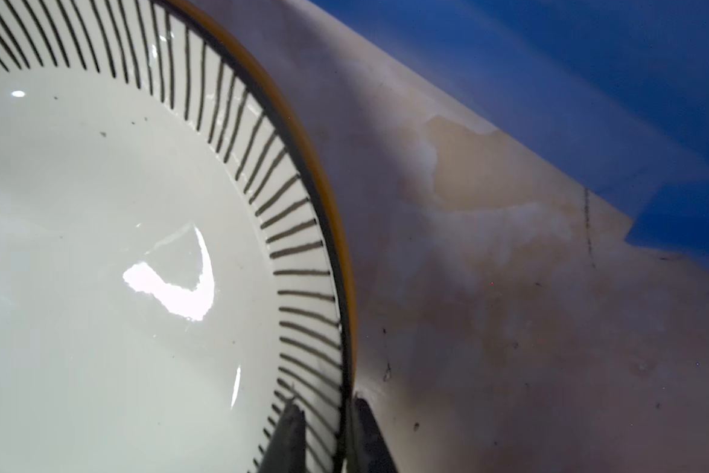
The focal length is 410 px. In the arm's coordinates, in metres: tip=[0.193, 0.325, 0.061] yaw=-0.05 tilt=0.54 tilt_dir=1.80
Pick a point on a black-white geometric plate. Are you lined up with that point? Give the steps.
Black-white geometric plate: at (55, 287)
Spot straight below the gripper: (323, 404)
Offset right in the picture ≈ -0.092 m
Offset up in the picture ≈ 0.023 m
Picture right, in the arm's axes = (cos(yaw), sin(yaw)) = (cos(-0.05), sin(-0.05)) = (0.999, -0.050)
Picture up, in the arm's axes = (-sin(yaw), cos(yaw)) = (0.050, 0.999)
Move = offset right × picture right + offset up × picture up = -0.092 × (0.999, -0.050) + 0.023 × (0.050, 0.999) = (-0.091, 0.028) m
Goal = tip + move = (0.193, 0.325) + (-0.091, 0.028) = (0.102, 0.353) m
Distance to move = √((-0.091)² + 0.028²) = 0.095 m
Lined up (within 0.02 m)? 0.095 ≥ 0.02, so no
